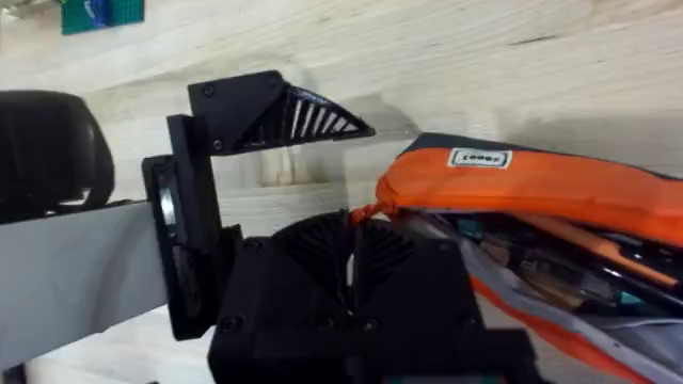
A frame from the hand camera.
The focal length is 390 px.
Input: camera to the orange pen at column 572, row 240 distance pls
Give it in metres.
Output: 0.213 metres
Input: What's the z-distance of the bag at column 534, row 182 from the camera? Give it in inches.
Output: 8.2 inches
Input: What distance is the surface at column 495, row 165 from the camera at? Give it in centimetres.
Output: 22.2 centimetres
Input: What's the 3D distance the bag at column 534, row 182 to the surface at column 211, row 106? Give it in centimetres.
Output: 17.8 centimetres
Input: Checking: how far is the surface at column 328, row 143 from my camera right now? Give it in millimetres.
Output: 350 millimetres
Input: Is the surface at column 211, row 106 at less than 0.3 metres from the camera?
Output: yes
